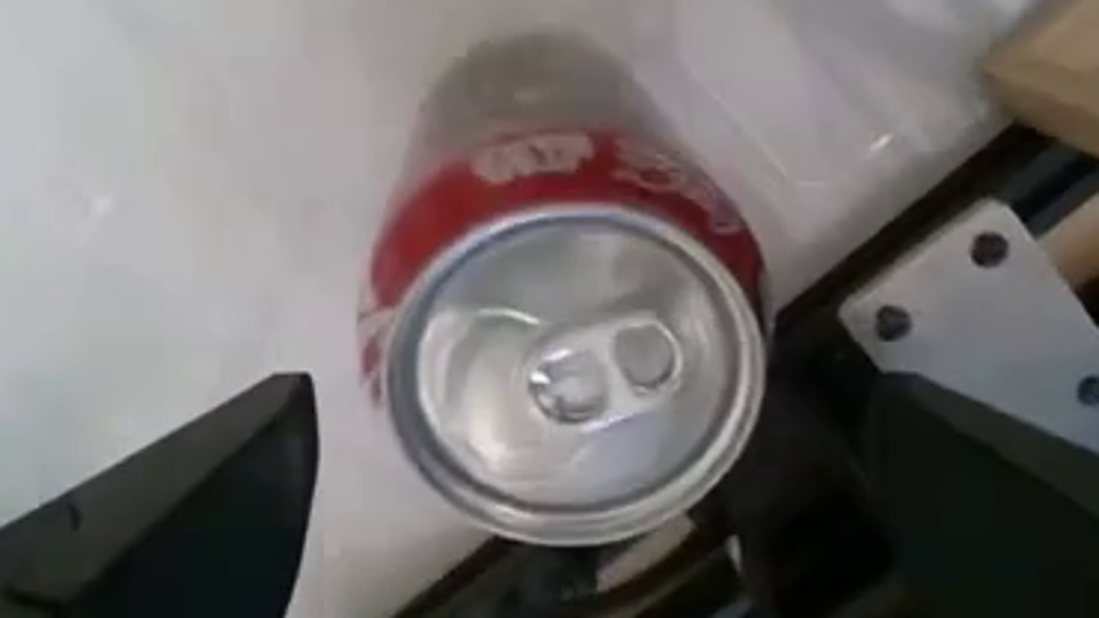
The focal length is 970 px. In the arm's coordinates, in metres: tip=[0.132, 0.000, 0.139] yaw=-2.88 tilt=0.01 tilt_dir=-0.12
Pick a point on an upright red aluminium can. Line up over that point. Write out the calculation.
Upright red aluminium can: pixel (574, 360)
Going straight down, the gripper lands at: (588, 291)
Gap right in the image ≈ -0.002 m
Gap up in the image ≈ -0.010 m
Image right, in the arm's axes = (cos(yaw), sin(yaw)) = (cos(-2.88), sin(-2.88)) = (-0.966, -0.259)
Image up, in the arm's axes = (-sin(yaw), cos(yaw)) = (0.259, -0.966)
Move = gap right * image right + gap up * image up = -0.002 * (-0.966, -0.259) + (-0.010) * (0.259, -0.966) = (-0.001, 0.010) m
Goal = tip + move = (0.132, 0.000) + (-0.001, 0.010) = (0.131, 0.010) m
Distance to move = sqrt((-0.001)^2 + 0.010^2) = 0.010 m
Lined up before moving (within 0.02 m)? 0.010 < 0.02, so yes
